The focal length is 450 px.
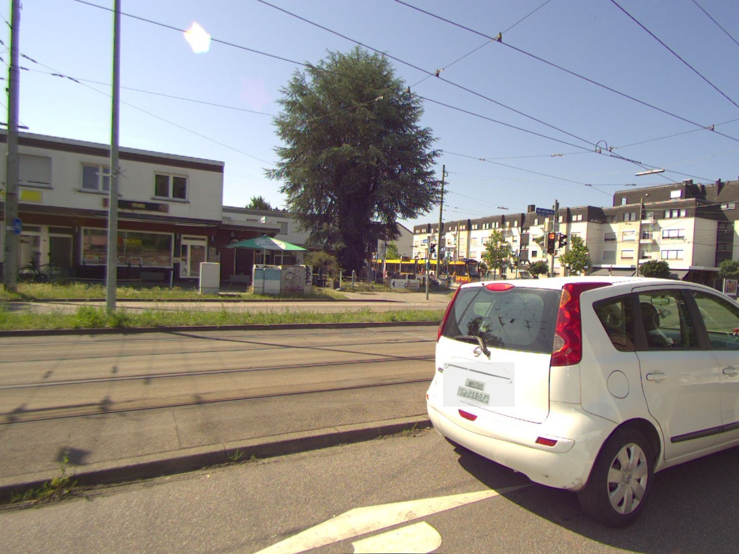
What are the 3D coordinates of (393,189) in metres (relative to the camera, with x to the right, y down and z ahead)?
(1.90, -6.44, 34.90)

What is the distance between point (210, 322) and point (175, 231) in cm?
1957

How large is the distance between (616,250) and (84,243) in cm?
6745

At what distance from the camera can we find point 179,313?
1049cm

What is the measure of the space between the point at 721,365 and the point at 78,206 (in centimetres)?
2713

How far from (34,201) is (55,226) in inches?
123

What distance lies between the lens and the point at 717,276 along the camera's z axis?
60822 mm

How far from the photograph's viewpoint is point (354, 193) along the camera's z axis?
36815 mm

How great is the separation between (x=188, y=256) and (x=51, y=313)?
19.4 m

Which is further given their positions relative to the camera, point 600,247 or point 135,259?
point 600,247

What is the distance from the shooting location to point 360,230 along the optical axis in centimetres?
3797

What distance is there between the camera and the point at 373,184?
134 feet

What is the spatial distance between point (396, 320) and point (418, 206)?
2605cm

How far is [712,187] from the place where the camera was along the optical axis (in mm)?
61903

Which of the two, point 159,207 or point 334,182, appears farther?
point 334,182

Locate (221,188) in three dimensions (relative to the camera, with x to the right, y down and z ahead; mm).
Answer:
(-8565, -4951, 26977)

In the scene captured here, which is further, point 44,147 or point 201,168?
point 201,168

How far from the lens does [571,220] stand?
2817 inches

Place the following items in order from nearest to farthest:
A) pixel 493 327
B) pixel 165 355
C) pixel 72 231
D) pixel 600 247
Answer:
pixel 493 327
pixel 165 355
pixel 72 231
pixel 600 247

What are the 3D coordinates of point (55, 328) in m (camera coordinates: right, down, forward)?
(-5.88, 0.94, 8.89)

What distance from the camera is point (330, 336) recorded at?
962cm

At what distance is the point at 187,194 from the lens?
26124 mm

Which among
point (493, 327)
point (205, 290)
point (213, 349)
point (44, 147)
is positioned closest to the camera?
point (493, 327)
